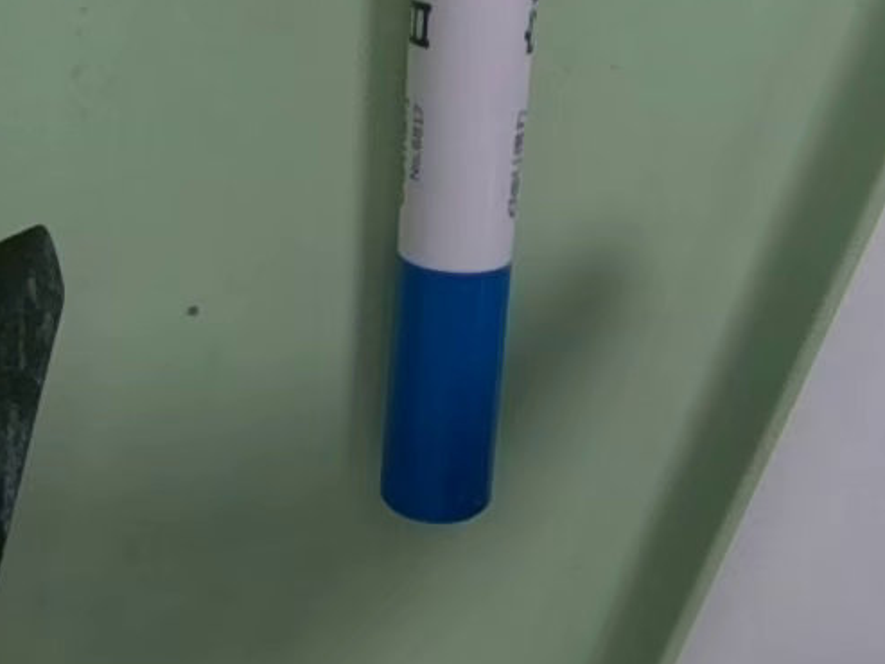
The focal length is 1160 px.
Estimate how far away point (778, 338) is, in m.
0.174
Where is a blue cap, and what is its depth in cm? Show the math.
Location: (446, 395)
Endpoints: (390, 387), (499, 398)
Size in pixels = √((499 − 390)² + (398 − 387)²) = 110 px
True size ≈ 1.5 cm
Distance from the camera = focal length × true size ÷ size in pixels = 1160 × 1.5 ÷ 110 = 15.8 cm
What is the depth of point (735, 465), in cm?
17.7
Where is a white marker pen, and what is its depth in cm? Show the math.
Location: (460, 87)
Endpoints: (409, 86), (527, 94)
Size in pixels = √((527 − 409)² + (94 − 86)²) = 118 px
True size ≈ 1.5 cm
Distance from the camera = focal length × true size ÷ size in pixels = 1160 × 1.5 ÷ 118 = 14.7 cm
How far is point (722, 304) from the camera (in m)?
0.175
